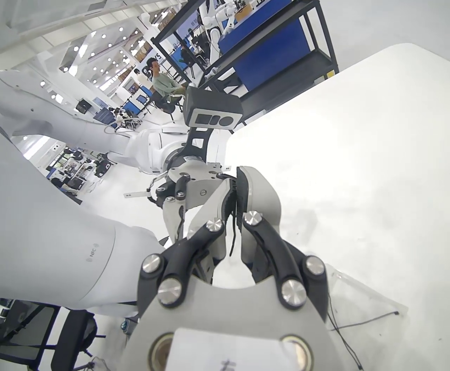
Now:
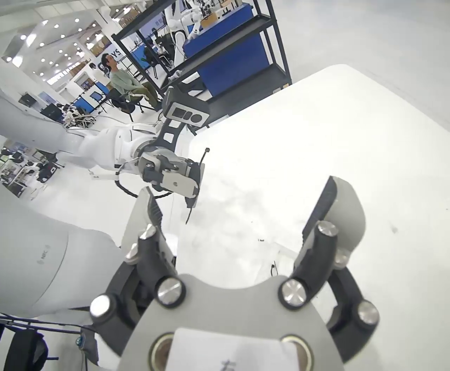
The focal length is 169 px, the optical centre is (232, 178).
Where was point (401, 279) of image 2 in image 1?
out of view
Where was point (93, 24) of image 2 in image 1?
[136, 32]
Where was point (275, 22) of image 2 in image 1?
[317, 3]
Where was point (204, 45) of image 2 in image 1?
[238, 39]
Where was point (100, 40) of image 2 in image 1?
[142, 46]
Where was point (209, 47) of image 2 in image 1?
[244, 40]
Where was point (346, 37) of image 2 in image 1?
[401, 12]
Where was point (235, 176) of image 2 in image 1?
[274, 180]
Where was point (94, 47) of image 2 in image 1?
[137, 53]
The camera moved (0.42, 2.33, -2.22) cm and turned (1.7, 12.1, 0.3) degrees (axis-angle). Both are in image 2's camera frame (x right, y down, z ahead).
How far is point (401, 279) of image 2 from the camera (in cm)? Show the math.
In image 1: out of view, so can't triangulate
Estimated depth: about 20.5 cm
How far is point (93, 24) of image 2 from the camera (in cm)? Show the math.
In image 1: (136, 32)
Lens distortion: too large to triangulate
Estimated depth: about 408.8 cm
